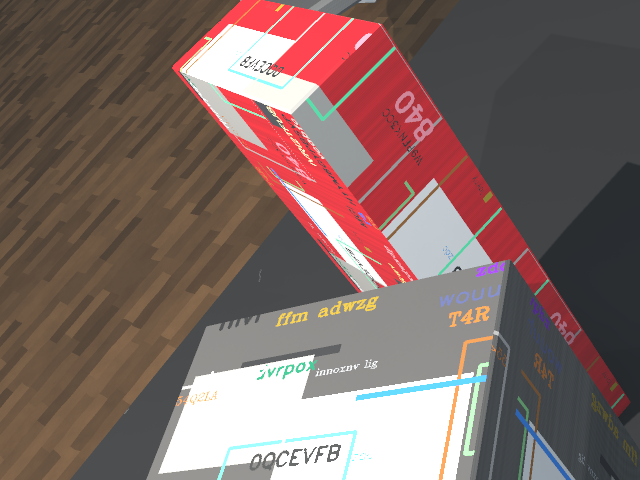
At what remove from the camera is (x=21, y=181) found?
269.9 centimetres

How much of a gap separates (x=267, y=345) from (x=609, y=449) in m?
0.092

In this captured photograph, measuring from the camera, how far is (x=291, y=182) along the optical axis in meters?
0.354

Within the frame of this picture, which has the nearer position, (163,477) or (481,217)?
(163,477)

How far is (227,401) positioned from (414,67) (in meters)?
0.443

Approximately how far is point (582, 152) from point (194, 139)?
5.985 feet

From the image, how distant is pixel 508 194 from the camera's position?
20.54 inches

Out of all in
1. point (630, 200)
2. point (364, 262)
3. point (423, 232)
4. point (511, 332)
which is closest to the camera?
point (511, 332)

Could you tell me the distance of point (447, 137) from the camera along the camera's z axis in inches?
12.31

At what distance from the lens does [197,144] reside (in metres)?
2.253

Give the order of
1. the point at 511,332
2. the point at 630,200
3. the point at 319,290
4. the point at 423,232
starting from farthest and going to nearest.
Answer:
the point at 319,290 > the point at 630,200 > the point at 423,232 > the point at 511,332

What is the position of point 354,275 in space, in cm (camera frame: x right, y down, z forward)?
(1.4, 1.4, 40.1)

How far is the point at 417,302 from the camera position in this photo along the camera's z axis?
241mm

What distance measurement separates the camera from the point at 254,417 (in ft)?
0.806

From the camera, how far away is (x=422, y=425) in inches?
8.41

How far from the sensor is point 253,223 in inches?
74.48

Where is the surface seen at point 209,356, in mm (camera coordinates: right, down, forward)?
(-30, 31, 273)

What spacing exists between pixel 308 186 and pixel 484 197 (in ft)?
0.190

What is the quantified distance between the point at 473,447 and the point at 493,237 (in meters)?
0.141

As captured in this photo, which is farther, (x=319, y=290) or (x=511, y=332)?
(x=319, y=290)

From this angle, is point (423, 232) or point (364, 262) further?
point (364, 262)

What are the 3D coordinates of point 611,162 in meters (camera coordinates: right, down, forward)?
(0.142, -0.038, 0.494)

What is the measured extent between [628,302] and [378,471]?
249 mm
